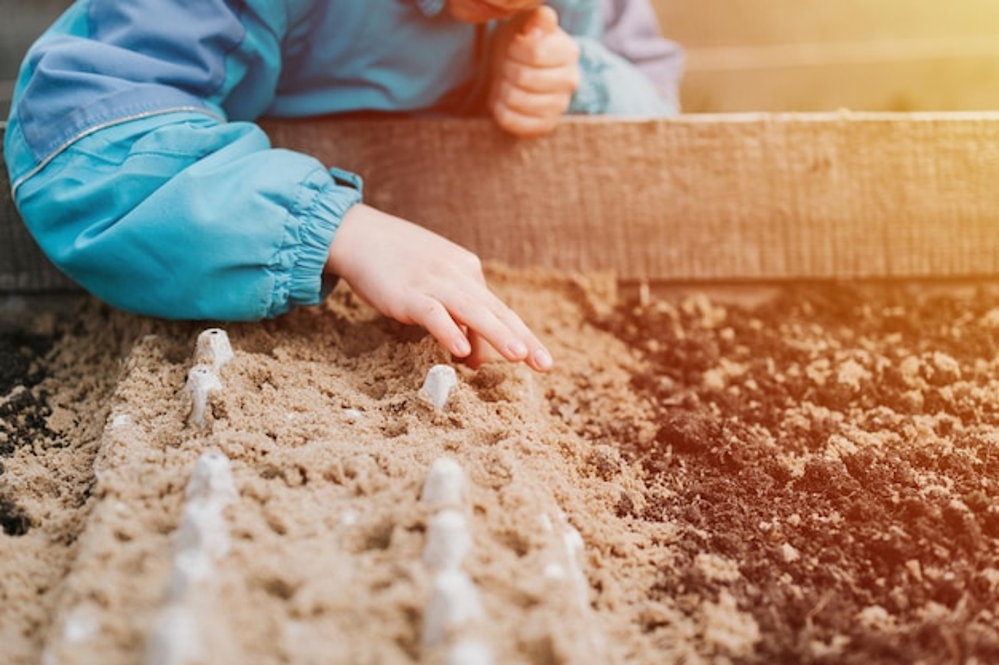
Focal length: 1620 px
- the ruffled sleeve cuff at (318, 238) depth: 83.6 centimeters
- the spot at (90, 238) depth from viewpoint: 83.6 centimeters
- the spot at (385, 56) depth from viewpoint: 95.3 centimeters
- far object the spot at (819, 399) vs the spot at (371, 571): the spot at (819, 399)
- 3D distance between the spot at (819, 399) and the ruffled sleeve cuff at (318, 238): 28.0 centimeters
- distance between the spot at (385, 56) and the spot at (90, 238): 21.8 centimeters
